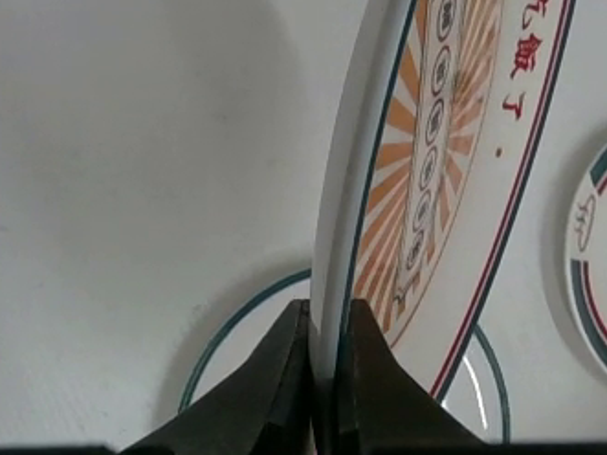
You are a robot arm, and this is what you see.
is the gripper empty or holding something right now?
holding something

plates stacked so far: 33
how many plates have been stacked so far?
33 plates

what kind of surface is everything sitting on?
It's a plain, light grey or off-white surface.

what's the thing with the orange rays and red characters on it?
a decorated plate

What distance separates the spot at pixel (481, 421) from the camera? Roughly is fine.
391mm

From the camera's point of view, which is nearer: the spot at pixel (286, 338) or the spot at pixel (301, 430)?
the spot at pixel (301, 430)

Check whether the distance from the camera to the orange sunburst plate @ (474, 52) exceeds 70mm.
yes

